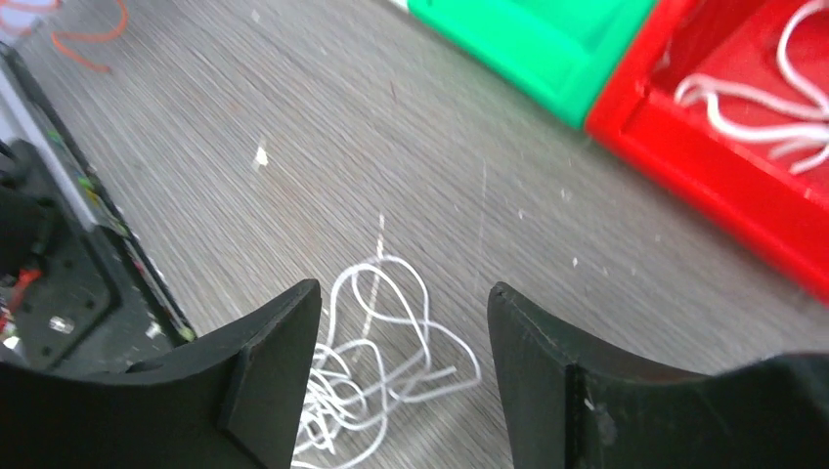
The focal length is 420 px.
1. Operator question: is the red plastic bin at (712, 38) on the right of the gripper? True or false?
True
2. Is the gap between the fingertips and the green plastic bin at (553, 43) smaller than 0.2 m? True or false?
True
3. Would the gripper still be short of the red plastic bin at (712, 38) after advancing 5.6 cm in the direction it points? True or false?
True
